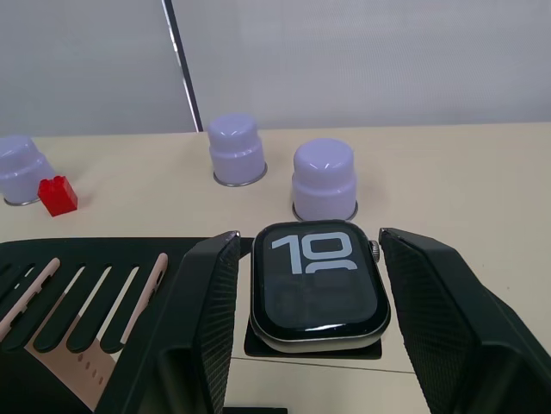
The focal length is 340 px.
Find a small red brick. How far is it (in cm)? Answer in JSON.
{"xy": [57, 194], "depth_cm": 42.2}
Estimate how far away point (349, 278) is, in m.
0.085
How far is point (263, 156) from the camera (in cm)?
46.6
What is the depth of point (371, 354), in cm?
10.3
